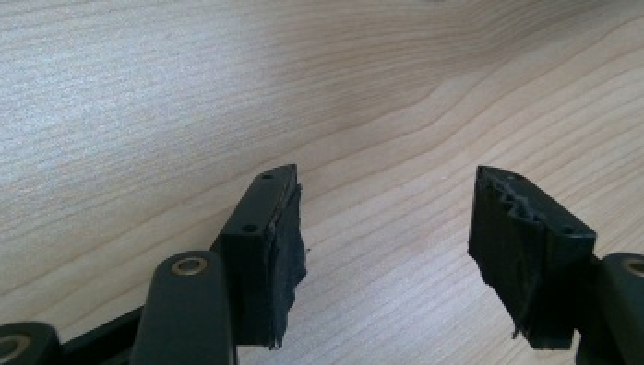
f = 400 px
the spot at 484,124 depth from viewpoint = 16.4 cm
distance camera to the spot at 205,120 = 12.4 cm
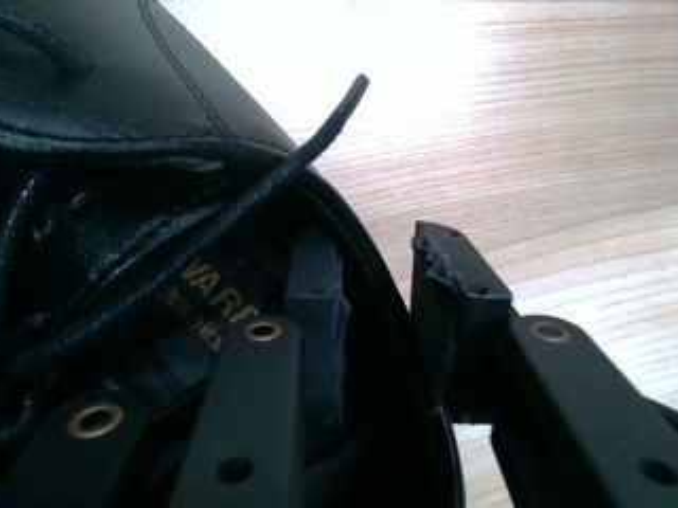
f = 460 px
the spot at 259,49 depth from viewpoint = 16.0 cm
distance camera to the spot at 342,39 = 16.4 cm
